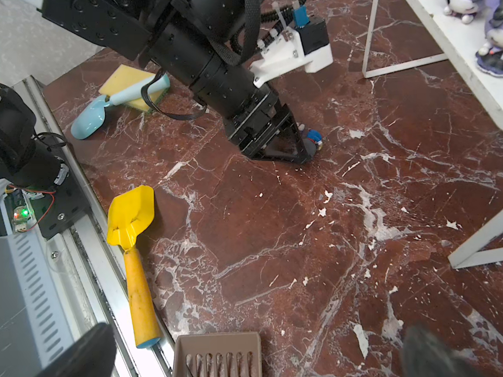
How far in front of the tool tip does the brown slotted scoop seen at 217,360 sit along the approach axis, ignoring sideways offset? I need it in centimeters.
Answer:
Around 12.2 cm to go.
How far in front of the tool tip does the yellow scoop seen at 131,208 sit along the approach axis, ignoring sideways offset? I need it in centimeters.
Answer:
Around 27.0 cm to go.
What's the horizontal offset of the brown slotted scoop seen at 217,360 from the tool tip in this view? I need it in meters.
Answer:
Just about 0.035 m to the left.
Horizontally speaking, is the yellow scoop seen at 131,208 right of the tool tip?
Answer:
No.
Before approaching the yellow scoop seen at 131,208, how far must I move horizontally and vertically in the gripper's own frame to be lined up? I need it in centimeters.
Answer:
It's 16.2 cm to the left and 13.3 cm down.
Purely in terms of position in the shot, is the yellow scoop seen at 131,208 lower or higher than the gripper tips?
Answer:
The yellow scoop seen at 131,208 is higher in the shot.
